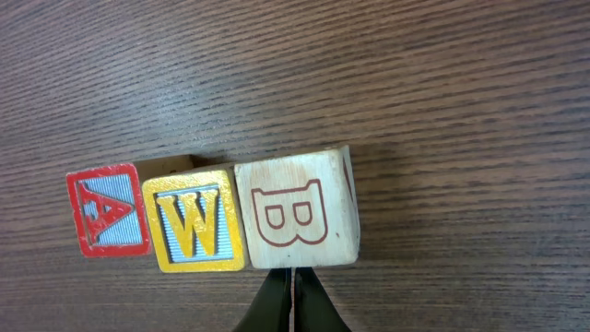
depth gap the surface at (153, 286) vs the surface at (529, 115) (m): 0.045
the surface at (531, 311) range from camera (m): 0.094
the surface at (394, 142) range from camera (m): 0.098
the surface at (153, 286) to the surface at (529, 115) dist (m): 0.155
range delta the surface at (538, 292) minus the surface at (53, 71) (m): -0.040
